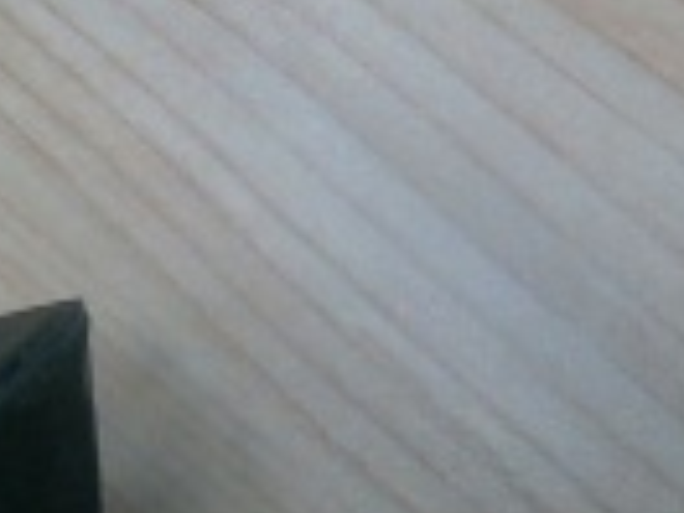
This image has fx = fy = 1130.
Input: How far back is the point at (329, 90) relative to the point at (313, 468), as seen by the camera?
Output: Around 2.3 cm
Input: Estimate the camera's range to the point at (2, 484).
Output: Around 7.2 cm
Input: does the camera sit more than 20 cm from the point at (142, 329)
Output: No
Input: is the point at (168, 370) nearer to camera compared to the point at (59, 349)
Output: No
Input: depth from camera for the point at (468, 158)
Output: Around 12.2 cm
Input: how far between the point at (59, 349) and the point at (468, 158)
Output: Around 5.6 cm
